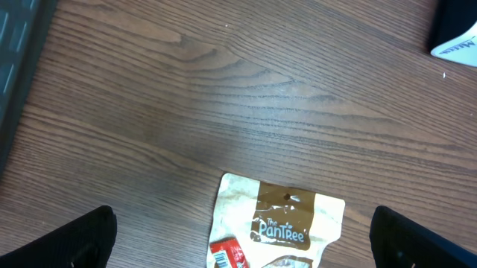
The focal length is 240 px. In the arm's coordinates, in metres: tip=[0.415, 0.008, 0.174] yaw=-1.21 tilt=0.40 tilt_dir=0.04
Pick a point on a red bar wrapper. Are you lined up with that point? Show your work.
Red bar wrapper: pixel (226, 249)
Where the gripper would land: (217, 152)
Offset right in the image ≈ 0.010 m
Offset up in the image ≈ -0.116 m
Image right, in the arm's axes = (cos(yaw), sin(yaw)) = (cos(-1.21), sin(-1.21)) = (0.353, -0.936)
Image up, in the arm's axes = (-sin(yaw), cos(yaw)) = (0.936, 0.353)
Move = offset right * image right + offset up * image up = 0.010 * (0.353, -0.936) + (-0.116) * (0.936, 0.353) = (-0.105, -0.050) m
Target = tip + move = (0.415, 0.008) + (-0.105, -0.050) = (0.310, -0.042) m
Length of the move = sqrt((-0.105)^2 + (-0.050)^2) = 0.116 m
Lined up (within 0.02 m)? 0.116 >= 0.02, so no
